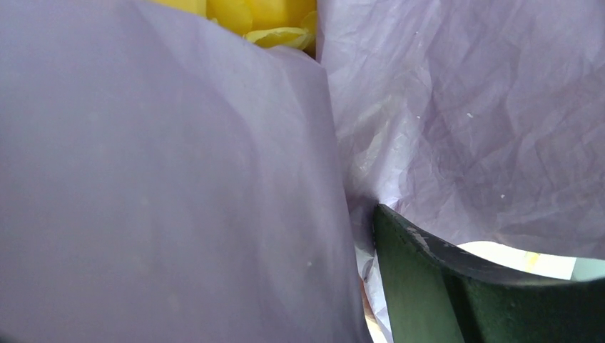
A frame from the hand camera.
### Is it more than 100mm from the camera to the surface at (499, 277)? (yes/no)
no

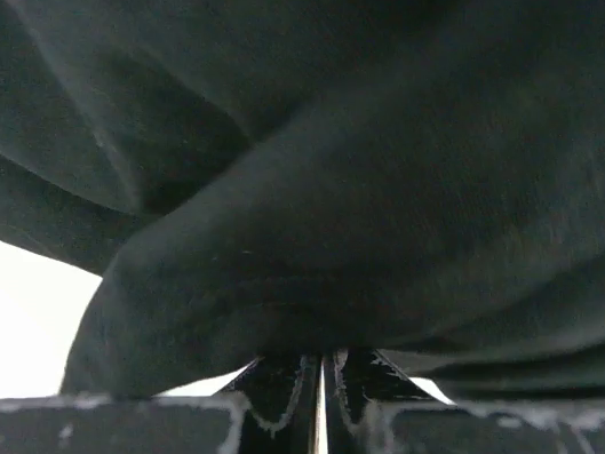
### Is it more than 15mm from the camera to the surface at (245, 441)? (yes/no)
yes

